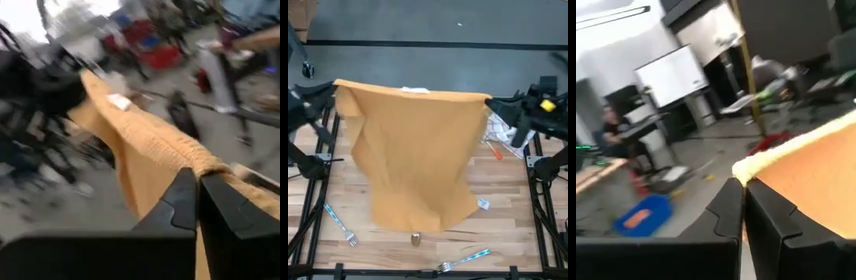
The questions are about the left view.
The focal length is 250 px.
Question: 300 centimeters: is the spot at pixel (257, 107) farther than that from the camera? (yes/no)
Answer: no

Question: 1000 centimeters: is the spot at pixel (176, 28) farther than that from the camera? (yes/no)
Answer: no

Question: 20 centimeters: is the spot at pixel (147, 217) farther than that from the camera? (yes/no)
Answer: no

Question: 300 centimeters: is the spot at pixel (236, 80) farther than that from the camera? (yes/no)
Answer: no

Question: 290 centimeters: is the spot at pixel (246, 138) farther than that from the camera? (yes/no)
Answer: no

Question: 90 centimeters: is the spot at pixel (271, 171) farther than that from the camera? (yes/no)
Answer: yes

